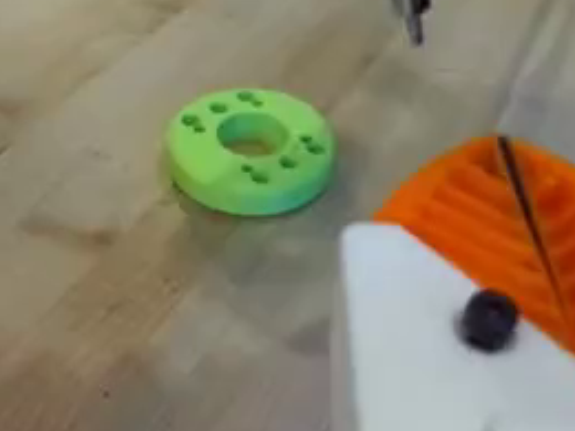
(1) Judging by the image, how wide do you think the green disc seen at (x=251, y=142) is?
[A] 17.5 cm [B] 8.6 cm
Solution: B
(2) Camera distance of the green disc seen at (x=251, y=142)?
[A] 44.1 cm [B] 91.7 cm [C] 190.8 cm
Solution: A
